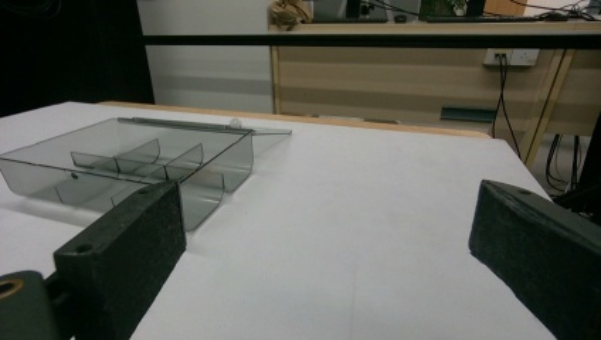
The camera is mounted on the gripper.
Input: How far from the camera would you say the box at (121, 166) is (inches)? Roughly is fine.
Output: 12 in
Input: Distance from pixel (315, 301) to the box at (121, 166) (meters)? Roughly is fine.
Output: 0.23 m
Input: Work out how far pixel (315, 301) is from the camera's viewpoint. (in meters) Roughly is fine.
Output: 0.17 m
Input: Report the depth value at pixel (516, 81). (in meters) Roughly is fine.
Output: 1.13 m
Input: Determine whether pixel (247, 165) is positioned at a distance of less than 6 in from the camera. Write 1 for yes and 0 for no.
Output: 0
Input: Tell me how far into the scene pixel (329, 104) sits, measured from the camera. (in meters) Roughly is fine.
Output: 1.43 m
